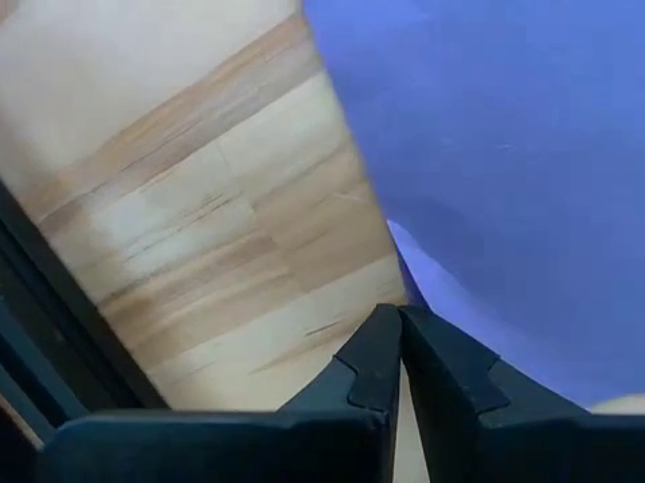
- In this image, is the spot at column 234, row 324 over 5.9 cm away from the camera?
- Yes.
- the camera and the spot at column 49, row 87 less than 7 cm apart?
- No.
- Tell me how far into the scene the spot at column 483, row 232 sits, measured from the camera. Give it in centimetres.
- About 9.9 cm from the camera.
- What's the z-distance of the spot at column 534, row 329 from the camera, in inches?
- About 4.1 in from the camera.
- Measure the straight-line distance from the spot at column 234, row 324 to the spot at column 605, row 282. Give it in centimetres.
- Somewhere around 9.6 cm.
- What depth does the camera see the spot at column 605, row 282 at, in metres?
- Around 0.096 m.
